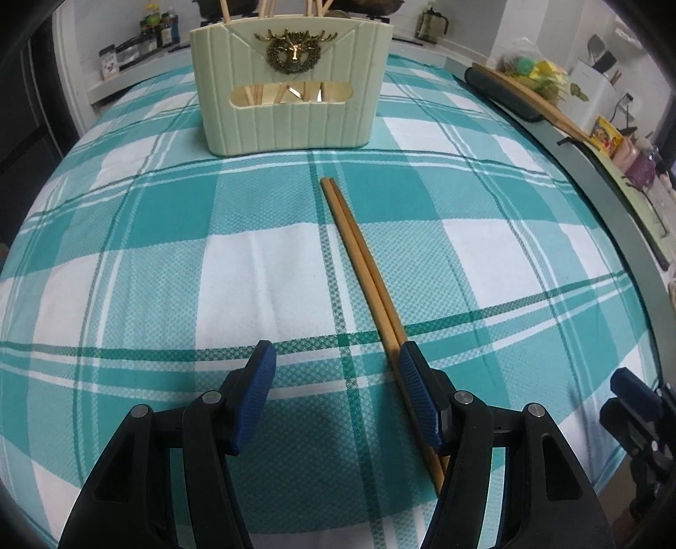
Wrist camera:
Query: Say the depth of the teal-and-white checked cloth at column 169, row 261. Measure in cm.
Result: 14.3cm
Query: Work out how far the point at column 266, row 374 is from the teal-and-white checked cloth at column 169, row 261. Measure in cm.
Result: 10.2cm
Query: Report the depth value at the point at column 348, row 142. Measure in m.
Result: 0.214m
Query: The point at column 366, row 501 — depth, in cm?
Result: 8.8cm
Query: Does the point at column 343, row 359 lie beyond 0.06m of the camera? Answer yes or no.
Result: Yes
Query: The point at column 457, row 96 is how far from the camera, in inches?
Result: 15.2in
